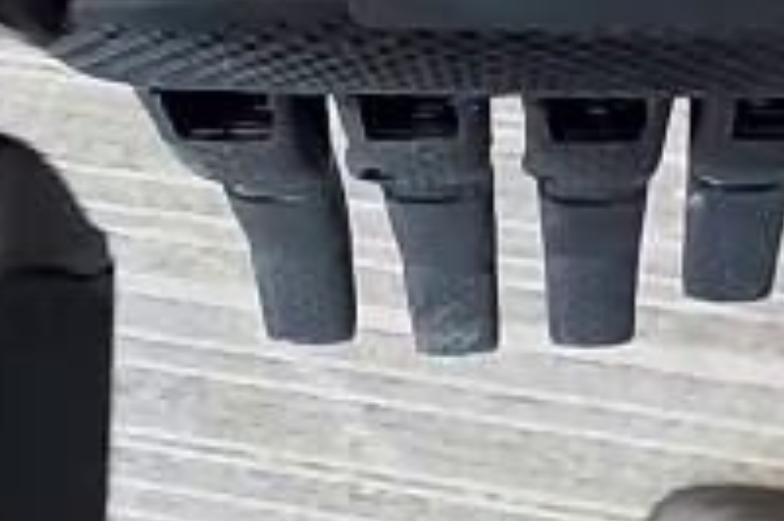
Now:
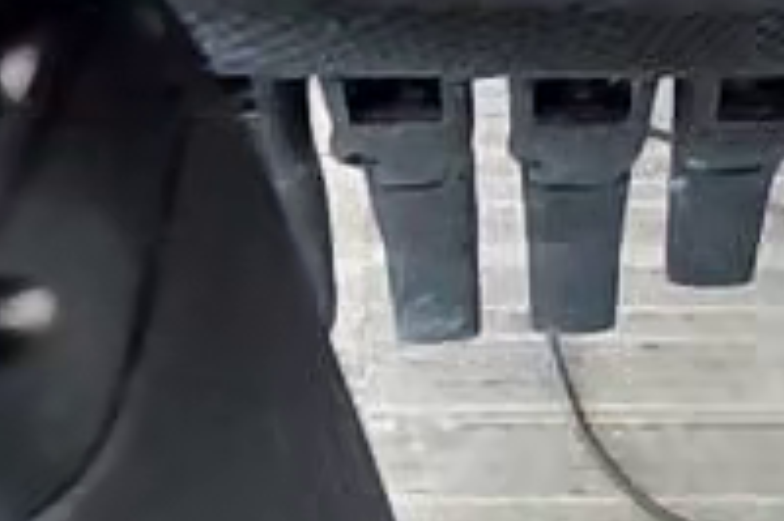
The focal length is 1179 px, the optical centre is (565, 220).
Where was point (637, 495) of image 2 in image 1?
out of view
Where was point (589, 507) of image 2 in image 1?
out of view
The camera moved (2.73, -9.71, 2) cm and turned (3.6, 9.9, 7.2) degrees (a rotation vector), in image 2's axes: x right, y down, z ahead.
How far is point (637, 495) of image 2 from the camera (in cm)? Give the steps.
Same point in image 1: out of view, so can't triangulate
Depth by eye ≈ 63.2 cm
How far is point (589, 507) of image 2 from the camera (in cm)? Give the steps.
Same point in image 1: out of view, so can't triangulate
Depth by eye ≈ 63.3 cm
